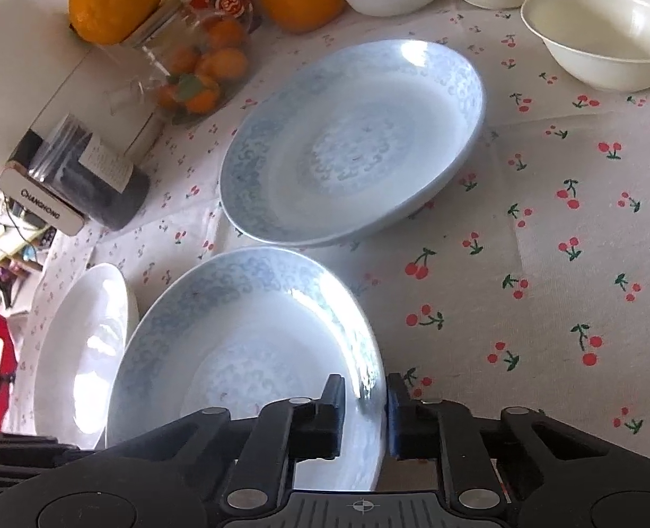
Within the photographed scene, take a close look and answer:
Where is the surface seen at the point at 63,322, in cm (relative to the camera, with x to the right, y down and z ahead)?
(-25.3, 5.0, 31.7)

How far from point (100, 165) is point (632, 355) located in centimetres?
42.2

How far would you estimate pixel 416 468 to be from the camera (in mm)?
139

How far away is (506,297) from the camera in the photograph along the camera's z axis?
164 millimetres

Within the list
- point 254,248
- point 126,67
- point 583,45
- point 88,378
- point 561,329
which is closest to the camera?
point 561,329

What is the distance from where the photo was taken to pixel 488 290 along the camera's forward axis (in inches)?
6.67

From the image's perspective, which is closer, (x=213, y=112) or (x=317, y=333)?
(x=317, y=333)

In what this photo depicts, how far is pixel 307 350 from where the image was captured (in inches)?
6.81

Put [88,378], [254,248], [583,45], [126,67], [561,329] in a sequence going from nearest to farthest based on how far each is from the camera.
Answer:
1. [561,329]
2. [254,248]
3. [583,45]
4. [88,378]
5. [126,67]

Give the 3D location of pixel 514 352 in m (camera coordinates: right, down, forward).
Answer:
(0.080, 0.037, 0.150)

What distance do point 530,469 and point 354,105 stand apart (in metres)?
0.26

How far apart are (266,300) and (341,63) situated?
0.19 m

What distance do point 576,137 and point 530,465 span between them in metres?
0.19

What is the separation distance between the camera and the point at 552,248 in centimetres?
16.3

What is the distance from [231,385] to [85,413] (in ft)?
0.62

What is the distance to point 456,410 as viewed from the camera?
87mm

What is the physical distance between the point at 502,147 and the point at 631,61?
94 mm

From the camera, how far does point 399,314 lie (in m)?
0.18

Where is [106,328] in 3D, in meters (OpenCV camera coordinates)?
(-0.187, 0.052, 0.298)

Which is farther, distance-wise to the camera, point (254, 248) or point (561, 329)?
point (254, 248)

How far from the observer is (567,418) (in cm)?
12.6

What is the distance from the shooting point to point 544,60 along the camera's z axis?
0.22m

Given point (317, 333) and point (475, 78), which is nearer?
point (317, 333)
